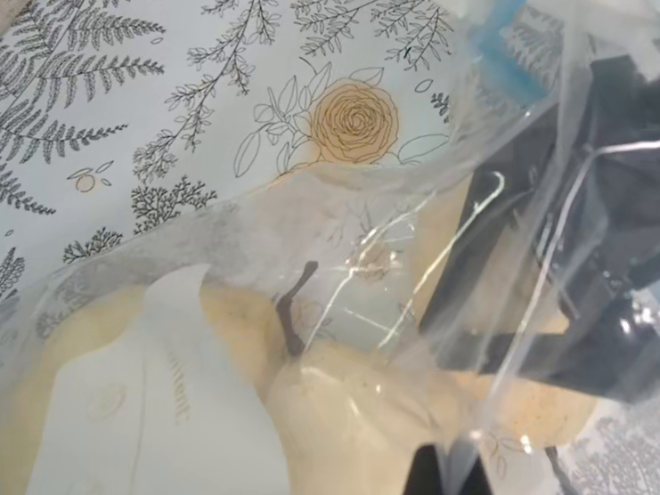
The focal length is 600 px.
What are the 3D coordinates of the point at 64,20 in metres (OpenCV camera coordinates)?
(-0.122, -0.101, 0.296)

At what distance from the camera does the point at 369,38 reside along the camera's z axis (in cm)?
27.5

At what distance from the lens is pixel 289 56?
0.279 metres

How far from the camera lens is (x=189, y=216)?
0.270 meters

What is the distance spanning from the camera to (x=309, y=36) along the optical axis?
0.916 feet

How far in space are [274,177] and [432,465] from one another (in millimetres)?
190

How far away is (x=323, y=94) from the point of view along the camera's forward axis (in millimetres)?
273

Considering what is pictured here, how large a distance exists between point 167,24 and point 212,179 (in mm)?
77

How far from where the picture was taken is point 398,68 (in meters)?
0.271

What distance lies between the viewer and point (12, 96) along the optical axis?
291 millimetres

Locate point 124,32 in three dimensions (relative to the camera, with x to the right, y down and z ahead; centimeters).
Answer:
(-9.4, -9.6, 29.1)

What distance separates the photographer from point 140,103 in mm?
283

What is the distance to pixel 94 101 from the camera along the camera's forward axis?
28.6cm

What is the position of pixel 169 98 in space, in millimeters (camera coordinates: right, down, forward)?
(-70, -65, 282)
